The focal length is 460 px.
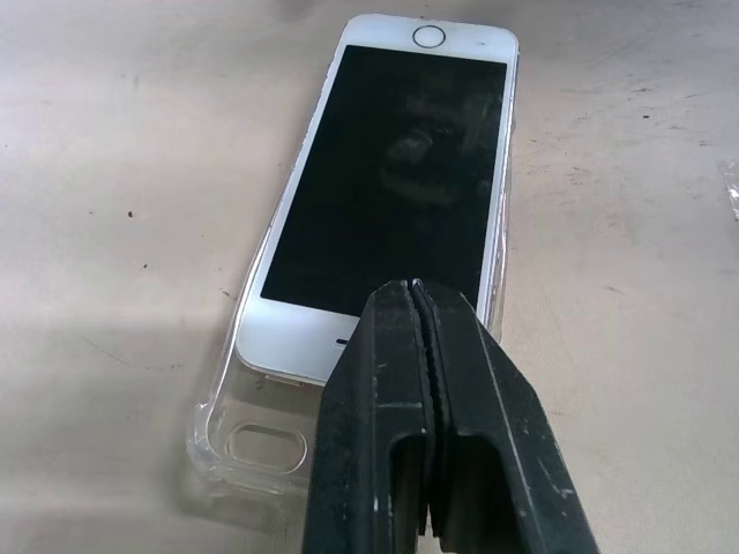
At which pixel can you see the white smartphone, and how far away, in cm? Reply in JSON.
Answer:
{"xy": [398, 191], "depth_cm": 11.7}

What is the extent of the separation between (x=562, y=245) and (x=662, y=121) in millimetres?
60

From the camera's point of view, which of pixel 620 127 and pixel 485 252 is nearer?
pixel 485 252

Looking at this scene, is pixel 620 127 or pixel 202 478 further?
pixel 620 127

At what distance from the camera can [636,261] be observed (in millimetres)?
113

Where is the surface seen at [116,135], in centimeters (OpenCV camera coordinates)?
(-7.6, -4.3, 13.4)

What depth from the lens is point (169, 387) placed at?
0.328ft

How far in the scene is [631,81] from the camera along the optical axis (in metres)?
0.15

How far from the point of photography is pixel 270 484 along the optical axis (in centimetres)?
9.0

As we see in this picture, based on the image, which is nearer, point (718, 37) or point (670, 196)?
point (670, 196)

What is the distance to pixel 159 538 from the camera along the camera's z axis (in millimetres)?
87

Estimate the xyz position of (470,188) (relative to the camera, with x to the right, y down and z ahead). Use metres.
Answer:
(0.026, -0.023, 0.118)

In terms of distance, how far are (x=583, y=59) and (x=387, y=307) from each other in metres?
0.12

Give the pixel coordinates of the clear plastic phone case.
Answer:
(249,433)

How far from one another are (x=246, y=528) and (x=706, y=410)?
97 mm

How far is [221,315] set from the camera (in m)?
0.11

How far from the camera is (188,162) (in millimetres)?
129

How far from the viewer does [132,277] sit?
111 mm

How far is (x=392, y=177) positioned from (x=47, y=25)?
0.14 meters
